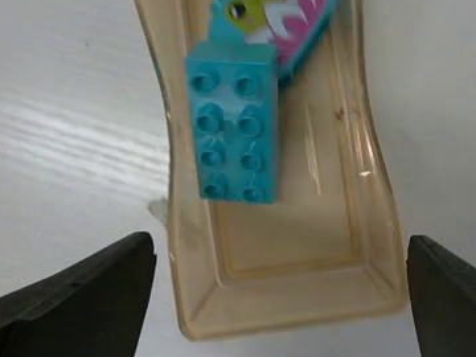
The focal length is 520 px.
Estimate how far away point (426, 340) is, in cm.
12.6
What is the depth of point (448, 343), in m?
0.106
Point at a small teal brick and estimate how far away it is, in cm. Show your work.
Position in the image: (232, 77)
Opposite edges: (232, 42), (232, 200)
Span in the image = 200 - 42 = 158 px
True span ≈ 5.8 cm
Distance = focal length × true span / span in the image = 520 × 5.8 / 158 = 19.1 cm
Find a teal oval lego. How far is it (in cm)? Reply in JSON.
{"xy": [279, 1], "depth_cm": 20.0}
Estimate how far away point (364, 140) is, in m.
0.240
